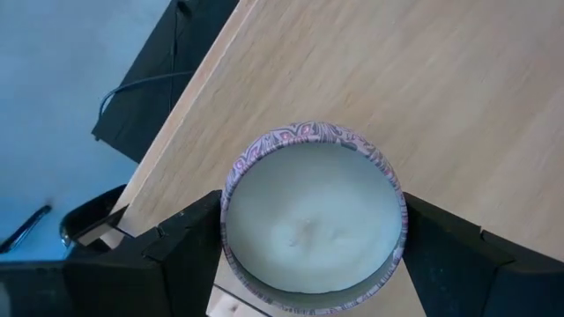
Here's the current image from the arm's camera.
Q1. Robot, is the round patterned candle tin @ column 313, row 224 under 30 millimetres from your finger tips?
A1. yes

